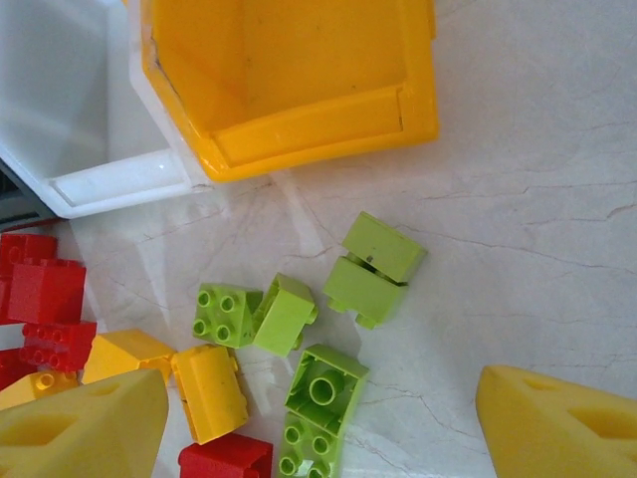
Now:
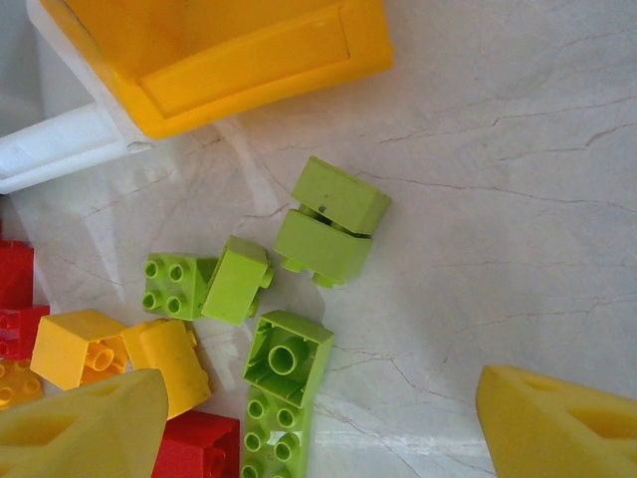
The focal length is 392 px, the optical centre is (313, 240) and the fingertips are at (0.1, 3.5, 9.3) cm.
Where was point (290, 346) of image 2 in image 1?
[330, 379]
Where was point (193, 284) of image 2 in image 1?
[241, 315]
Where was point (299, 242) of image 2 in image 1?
[346, 286]
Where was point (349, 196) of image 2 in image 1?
[395, 249]
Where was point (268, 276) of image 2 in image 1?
[313, 314]
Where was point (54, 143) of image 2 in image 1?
[124, 180]
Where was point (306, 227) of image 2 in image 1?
[353, 273]
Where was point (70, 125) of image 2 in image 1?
[142, 166]
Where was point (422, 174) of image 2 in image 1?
[457, 231]
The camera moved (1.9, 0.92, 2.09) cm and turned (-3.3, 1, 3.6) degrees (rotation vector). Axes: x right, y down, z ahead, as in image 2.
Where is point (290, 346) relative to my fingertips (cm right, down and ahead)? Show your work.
In image 1: (330, 379)
Lens distortion: small
With the camera's turn undone = (330, 379) rotated by (3.3, -1, -3.6) degrees = (331, 353)
Disparity in x = 331 - 290 = 41 px
Pixels from centre = 331 - 313 = 18 px
Depth = (focal length × move right - pixels from centre × move ahead) / disparity = (392 × 1.9 - 18 × 2.09) / 41 = (744.8 - 37.62) / 41 = 707.18 / 41 = 17.2 cm
Right of the camera = (x - centre x) × depth / focal length = (290 - 313) × 17.2 / 392 = -1.0 cm
Down from the camera = (y - centre y) × depth / focal length = (346 - 240) × 17.2 / 392 = 4.7 cm
From the fingertips = (right, down, depth) - fingertips = (-1.0, 4.7, 17.2) - (0.1, 3.5, 9.3) = (-1.1, 1.2, 7.9) cm
If I closed now, would that point be between the fingertips? no
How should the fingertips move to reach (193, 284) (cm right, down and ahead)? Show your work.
In image 1: (241, 315)
Lens distortion: small
With the camera's turn undone = (241, 315) rotated by (3.3, -1, -3.6) degrees = (239, 297)
Disparity in x = 239 - 193 = 46 px
Pixels from centre = 239 - 313 = -74 px
Depth = (focal length × move right - pixels from centre × move ahead) / disparity = (392 × 1.9 - (-74) × 2.09) / 46 = (744.8 - (-154.66)) / 46 = 899.46 / 46 = 19.6 cm
Right of the camera = (x - centre x) × depth / focal length = (193 - 313) × 19.6 / 392 = -6.0 cm
Down from the camera = (y - centre y) × depth / focal length = (284 - 240) × 19.6 / 392 = 2.2 cm
From the fingertips = (right, down, depth) - fingertips = (-6.0, 2.2, 19.6) - (0.1, 3.5, 9.3) = (-6.1, -1.3, 10.3) cm
If I closed now, would that point be between the fingertips? no
